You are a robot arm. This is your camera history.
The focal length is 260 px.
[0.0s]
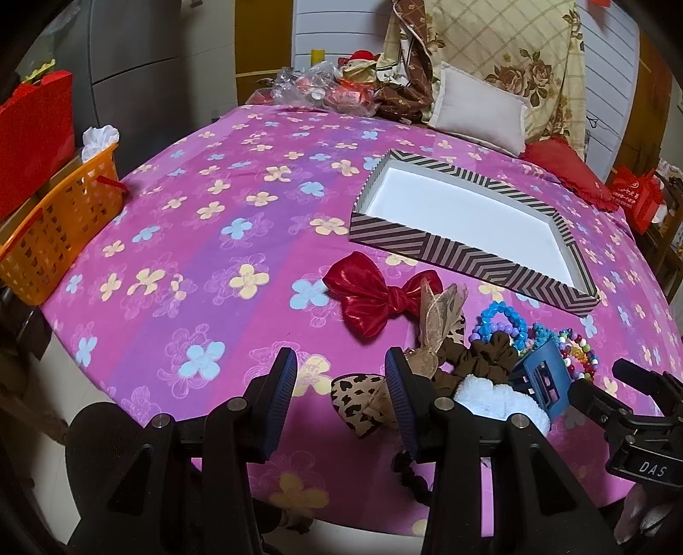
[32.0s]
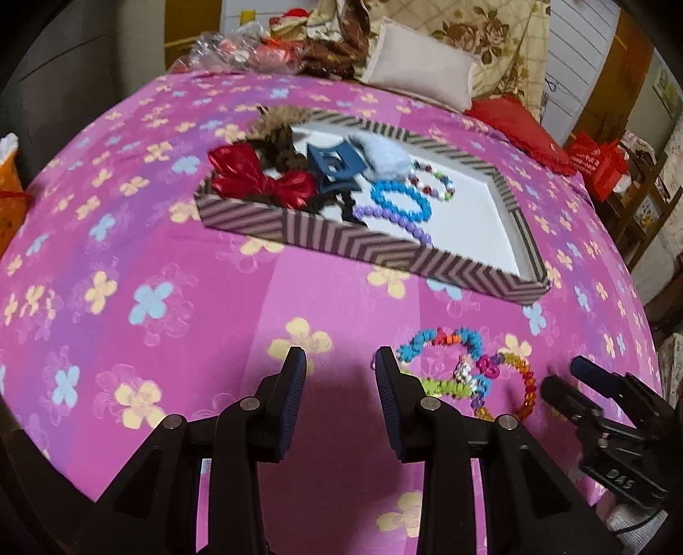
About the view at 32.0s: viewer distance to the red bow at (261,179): 206 millimetres
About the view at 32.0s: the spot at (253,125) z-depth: 219 millimetres
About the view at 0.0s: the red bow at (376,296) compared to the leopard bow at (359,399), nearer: the leopard bow
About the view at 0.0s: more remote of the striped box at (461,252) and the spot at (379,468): the striped box at (461,252)
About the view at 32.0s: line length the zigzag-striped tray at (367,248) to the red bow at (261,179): 110 millimetres
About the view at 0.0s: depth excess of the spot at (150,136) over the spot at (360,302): 620 millimetres
